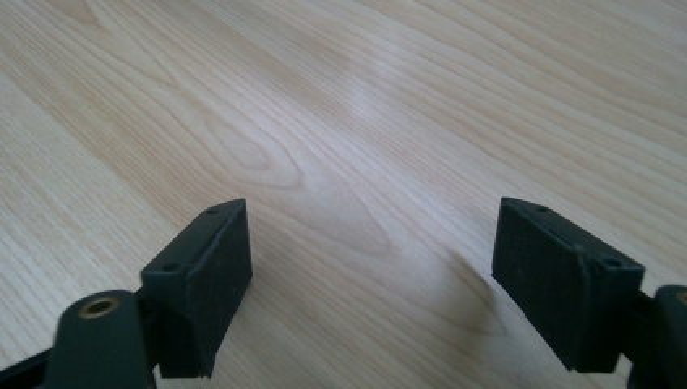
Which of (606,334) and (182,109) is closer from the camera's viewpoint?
(606,334)

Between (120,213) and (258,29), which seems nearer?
(120,213)

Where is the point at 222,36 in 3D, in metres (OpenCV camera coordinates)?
(-0.052, -0.068, 0.151)

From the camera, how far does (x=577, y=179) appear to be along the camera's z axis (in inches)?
5.06

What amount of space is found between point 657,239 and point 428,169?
80 millimetres

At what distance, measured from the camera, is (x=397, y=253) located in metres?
0.110

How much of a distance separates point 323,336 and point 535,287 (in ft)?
0.180

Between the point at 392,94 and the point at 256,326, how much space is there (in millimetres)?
99

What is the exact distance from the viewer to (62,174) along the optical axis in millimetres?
114

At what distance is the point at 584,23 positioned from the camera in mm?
174

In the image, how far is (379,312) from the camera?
10.1 cm

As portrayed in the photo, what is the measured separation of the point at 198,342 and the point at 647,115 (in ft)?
0.607

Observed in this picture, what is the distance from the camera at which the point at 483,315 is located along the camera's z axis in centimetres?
10.3

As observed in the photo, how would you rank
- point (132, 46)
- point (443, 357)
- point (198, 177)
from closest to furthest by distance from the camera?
point (443, 357)
point (198, 177)
point (132, 46)

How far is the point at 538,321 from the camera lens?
76 mm

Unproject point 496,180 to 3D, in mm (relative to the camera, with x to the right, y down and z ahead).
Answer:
(55, -5, 126)

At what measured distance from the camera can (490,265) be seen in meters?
0.110

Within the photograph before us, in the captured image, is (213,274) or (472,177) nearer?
(213,274)

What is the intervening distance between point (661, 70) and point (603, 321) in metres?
0.162

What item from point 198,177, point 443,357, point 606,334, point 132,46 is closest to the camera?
point 606,334

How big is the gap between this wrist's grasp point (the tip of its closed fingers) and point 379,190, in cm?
1.2

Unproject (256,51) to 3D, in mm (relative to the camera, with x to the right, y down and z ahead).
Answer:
(-36, -61, 148)

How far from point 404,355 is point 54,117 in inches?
5.61

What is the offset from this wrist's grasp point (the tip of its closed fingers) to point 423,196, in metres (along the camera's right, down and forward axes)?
(0.019, -0.006, 0.008)

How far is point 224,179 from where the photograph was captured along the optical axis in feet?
0.386

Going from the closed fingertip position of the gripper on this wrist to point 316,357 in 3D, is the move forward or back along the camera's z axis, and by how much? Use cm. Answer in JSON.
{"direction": "back", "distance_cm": 1.8}

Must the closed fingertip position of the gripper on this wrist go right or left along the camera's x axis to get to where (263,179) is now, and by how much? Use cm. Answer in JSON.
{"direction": "left", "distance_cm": 3.6}
